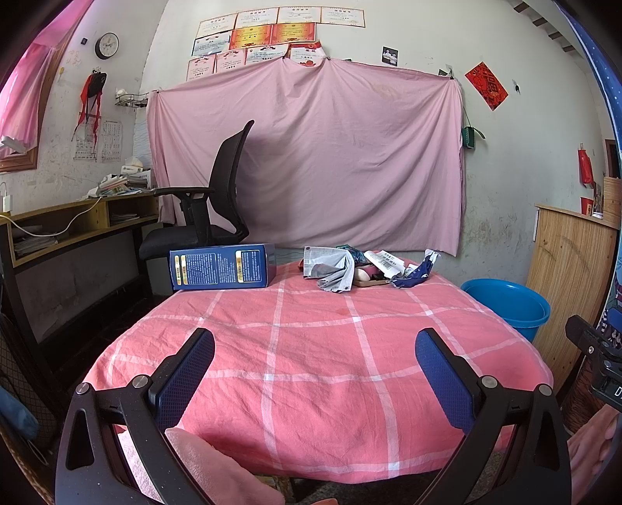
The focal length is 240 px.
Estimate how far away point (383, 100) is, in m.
1.090
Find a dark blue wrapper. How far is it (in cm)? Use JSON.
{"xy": [418, 273], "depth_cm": 43.6}
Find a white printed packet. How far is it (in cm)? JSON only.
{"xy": [385, 262], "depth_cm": 44.7}
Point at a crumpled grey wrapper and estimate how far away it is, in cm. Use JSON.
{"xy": [331, 268], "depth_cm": 42.3}
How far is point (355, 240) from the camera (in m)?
1.320
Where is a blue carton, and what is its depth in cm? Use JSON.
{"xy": [222, 268], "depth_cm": 40.4}
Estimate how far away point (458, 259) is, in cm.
139.6
